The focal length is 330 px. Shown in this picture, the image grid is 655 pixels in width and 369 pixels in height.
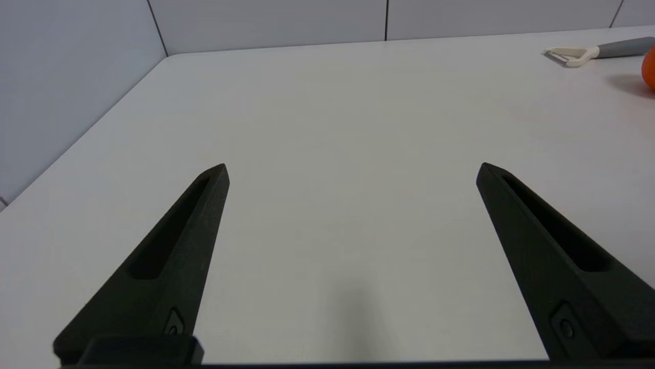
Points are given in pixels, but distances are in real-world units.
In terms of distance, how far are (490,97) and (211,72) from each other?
0.41 m

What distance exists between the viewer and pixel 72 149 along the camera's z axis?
369mm

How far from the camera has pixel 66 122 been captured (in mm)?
373

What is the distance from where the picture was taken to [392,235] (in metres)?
0.25

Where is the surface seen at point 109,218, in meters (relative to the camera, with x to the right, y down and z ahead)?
(-0.191, 0.025, 0.280)

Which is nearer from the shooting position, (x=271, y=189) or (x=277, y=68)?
(x=271, y=189)

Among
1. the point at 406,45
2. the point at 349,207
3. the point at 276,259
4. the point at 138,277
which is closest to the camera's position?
the point at 138,277

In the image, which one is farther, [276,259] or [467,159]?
[467,159]

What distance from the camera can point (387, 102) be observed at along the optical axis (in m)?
0.41

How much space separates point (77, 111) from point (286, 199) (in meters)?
0.30

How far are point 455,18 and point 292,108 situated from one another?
370 mm

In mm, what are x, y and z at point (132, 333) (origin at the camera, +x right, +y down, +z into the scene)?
(-38, 27, 62)

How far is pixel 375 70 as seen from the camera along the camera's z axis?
1.620 ft

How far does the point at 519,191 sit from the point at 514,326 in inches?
5.00

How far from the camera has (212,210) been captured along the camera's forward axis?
0.339ft

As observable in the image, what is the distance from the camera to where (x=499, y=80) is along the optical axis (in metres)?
0.45

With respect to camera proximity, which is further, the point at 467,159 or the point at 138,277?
the point at 467,159

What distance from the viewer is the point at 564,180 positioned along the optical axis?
0.931 feet

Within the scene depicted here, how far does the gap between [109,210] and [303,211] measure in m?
0.17

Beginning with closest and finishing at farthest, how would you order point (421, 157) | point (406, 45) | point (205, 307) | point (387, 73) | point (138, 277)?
point (138, 277)
point (205, 307)
point (421, 157)
point (387, 73)
point (406, 45)

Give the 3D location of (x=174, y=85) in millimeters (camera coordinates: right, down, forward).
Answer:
(-238, -156, 493)

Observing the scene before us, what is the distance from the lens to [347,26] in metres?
0.58

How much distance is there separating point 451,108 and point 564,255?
34.4cm
